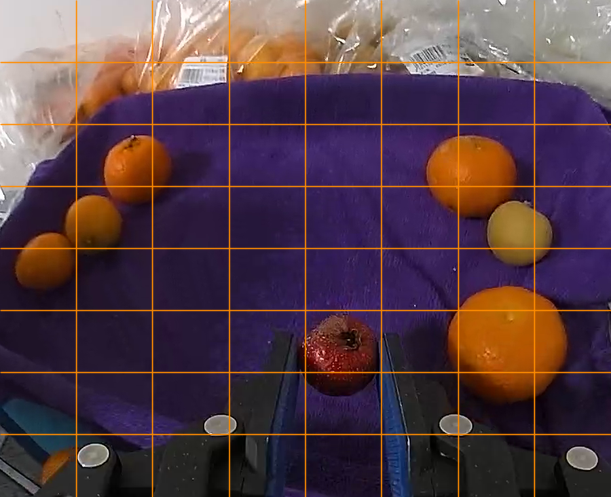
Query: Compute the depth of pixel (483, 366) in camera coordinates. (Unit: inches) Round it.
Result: 5 in
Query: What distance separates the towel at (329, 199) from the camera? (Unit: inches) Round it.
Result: 8 in
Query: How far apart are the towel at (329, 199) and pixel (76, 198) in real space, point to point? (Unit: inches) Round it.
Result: 7 in
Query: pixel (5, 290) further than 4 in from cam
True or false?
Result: True
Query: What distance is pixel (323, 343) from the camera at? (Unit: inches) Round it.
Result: 4 in
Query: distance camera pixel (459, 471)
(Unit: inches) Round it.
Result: 3 in
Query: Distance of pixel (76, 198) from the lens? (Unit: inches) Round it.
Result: 10 in
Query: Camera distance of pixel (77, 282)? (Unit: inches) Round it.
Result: 8 in
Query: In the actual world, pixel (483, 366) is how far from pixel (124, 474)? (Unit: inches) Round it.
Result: 4 in
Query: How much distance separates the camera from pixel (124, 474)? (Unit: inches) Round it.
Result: 3 in
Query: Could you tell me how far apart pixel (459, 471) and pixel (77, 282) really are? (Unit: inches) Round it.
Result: 8 in
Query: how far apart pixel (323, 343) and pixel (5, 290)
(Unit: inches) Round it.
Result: 8 in
